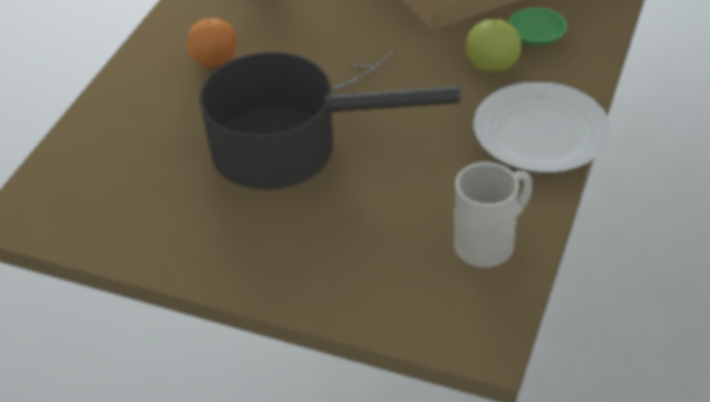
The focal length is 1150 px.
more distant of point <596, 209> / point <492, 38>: point <596, 209>
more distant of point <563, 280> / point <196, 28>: point <563, 280>
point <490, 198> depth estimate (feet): 4.6
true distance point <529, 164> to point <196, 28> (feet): 1.7
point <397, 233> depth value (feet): 4.7
